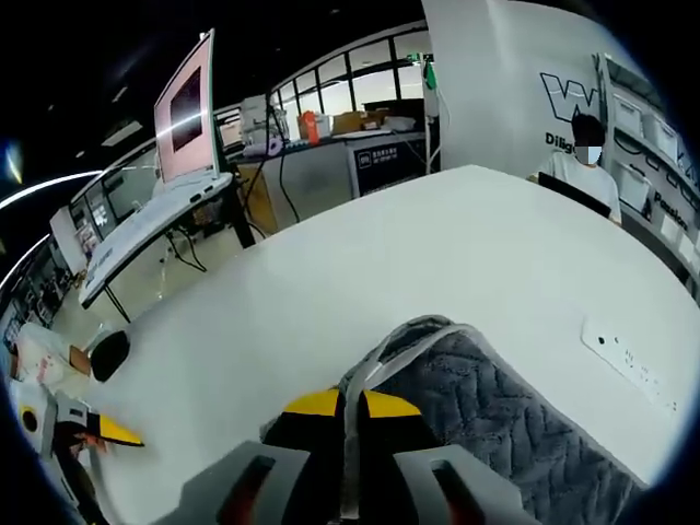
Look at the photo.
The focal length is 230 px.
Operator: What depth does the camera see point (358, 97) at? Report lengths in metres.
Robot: Around 2.977 metres.
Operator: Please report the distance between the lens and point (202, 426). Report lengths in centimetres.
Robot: Around 17.0 centimetres.
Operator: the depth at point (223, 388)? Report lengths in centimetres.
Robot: Around 20.9 centimetres.
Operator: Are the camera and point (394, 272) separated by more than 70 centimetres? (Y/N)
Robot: N.
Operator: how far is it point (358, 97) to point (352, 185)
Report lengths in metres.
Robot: Around 2.566 metres.
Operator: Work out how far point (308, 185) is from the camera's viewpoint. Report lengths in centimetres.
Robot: Around 160.4 centimetres.
